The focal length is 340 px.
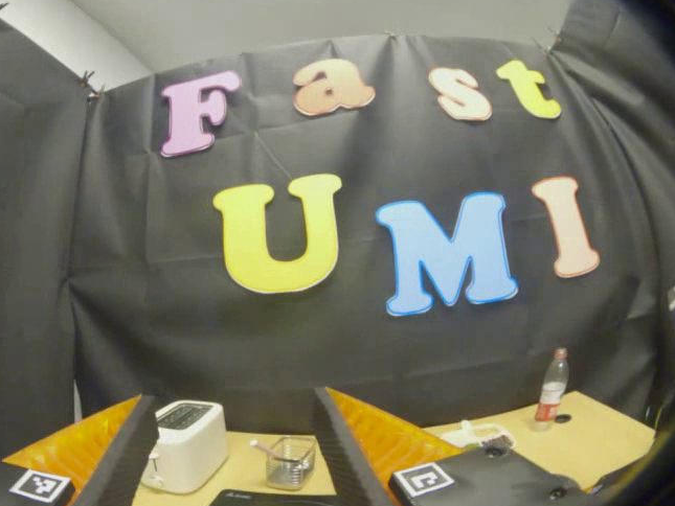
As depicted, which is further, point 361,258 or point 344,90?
point 344,90

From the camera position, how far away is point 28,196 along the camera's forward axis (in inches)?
25.92

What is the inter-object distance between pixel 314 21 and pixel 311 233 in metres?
2.511

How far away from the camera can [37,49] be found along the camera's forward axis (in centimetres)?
64.7

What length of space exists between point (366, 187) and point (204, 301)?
0.580 meters

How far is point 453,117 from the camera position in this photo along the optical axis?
96.4 centimetres

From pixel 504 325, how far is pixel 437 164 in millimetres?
546

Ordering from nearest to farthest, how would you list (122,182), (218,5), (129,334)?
(129,334)
(122,182)
(218,5)

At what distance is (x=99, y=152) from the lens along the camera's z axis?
927mm

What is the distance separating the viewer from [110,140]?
3.145 feet

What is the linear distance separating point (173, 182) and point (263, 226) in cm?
34.9

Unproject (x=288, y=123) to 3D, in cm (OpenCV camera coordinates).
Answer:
(-13.1, -45.9, 97.3)

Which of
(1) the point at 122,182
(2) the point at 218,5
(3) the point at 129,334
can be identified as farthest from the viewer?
(2) the point at 218,5

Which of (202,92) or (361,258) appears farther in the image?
(202,92)

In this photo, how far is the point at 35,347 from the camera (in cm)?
59.1

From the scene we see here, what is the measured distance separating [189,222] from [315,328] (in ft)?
1.642

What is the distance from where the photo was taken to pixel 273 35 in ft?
7.620

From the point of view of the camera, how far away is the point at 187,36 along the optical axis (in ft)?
6.995

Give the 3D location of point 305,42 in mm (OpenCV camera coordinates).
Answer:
(-46, -942, 1087)

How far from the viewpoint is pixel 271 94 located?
39.71 inches

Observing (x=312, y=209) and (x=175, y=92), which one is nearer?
(x=312, y=209)

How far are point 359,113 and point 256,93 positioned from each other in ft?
1.203

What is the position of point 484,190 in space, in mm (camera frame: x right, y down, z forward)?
(454, -200, 923)
